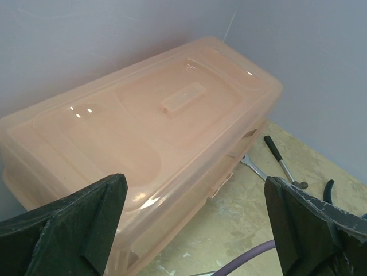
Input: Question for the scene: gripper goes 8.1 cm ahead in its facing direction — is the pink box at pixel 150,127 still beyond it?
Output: yes
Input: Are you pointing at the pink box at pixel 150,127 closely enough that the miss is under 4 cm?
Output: no
